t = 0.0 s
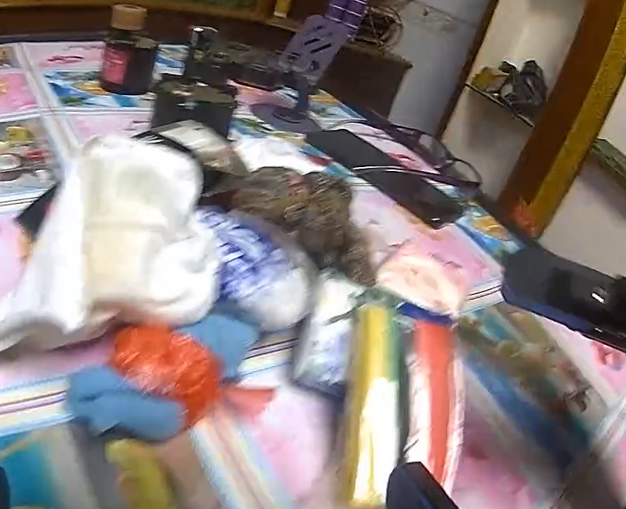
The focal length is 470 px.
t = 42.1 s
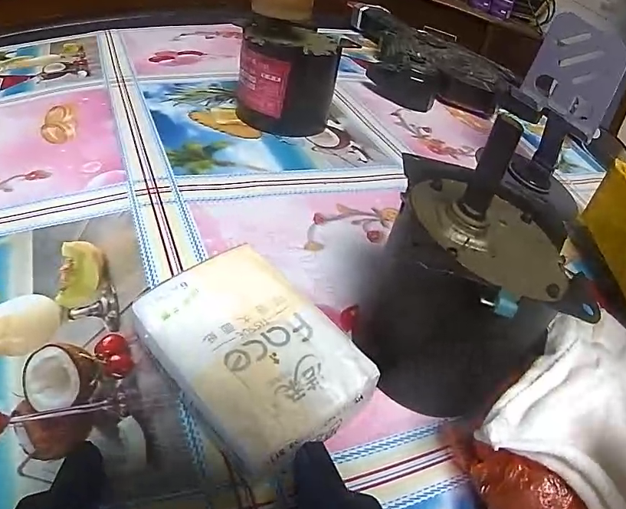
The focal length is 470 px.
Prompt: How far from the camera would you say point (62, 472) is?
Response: 3 inches.

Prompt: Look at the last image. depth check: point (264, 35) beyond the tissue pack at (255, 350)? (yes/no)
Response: Yes.

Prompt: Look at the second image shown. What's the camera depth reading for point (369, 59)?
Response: 17 inches.

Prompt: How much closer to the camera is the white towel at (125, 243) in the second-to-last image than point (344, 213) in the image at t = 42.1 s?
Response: 3 inches.

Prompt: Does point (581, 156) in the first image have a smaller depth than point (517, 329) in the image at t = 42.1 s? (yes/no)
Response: No.

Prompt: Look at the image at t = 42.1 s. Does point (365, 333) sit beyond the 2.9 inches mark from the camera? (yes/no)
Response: Yes.

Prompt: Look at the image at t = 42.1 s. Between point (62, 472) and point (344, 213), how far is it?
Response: 7 inches.

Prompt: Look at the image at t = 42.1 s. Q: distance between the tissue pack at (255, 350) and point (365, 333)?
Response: 2 inches.

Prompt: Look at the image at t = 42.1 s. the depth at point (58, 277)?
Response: 6 inches.

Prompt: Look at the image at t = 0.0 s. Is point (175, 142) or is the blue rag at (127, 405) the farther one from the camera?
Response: Point (175, 142).

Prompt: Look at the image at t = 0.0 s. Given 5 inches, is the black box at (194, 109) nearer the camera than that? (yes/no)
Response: No.

